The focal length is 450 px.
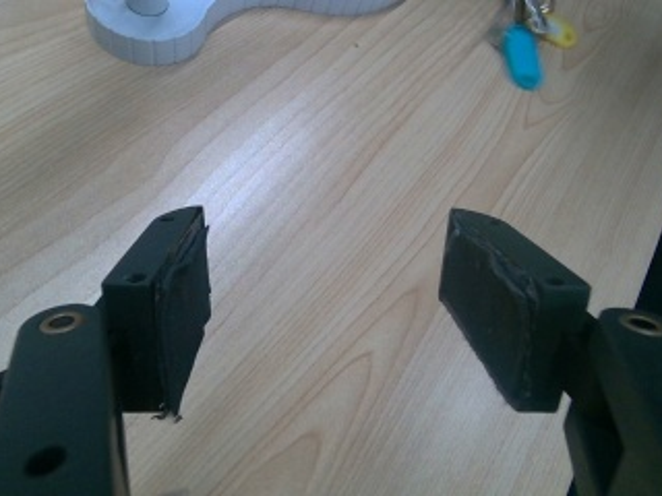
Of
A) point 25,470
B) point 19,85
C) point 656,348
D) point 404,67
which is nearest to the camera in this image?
point 25,470

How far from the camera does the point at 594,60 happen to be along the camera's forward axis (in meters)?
0.330

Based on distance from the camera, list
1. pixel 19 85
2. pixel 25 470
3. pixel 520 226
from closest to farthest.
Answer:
pixel 25 470, pixel 19 85, pixel 520 226

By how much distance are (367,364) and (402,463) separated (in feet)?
0.129

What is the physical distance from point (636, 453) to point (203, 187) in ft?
0.579

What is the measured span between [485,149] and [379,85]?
70 millimetres

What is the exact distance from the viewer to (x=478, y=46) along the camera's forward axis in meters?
0.298

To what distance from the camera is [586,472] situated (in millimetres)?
69

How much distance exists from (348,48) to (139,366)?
0.234 meters

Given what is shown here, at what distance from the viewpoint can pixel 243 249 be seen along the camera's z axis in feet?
0.627

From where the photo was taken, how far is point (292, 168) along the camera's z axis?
0.215 meters

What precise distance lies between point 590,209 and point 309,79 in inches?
6.90

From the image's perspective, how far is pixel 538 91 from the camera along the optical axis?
0.974 ft

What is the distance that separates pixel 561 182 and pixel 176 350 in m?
0.251

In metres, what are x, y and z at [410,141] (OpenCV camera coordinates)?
(0.042, -0.057, 0.245)

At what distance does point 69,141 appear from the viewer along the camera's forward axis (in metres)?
0.186

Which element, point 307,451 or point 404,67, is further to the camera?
point 404,67

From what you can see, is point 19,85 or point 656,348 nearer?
point 656,348

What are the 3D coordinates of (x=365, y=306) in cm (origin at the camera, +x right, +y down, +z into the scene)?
(1.5, 2.6, 19.8)

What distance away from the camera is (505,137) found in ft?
0.883

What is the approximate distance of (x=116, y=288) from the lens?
73 millimetres

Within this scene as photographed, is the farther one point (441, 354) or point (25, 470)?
point (441, 354)

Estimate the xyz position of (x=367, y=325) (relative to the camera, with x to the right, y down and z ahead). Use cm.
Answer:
(1.5, 3.3, 19.5)
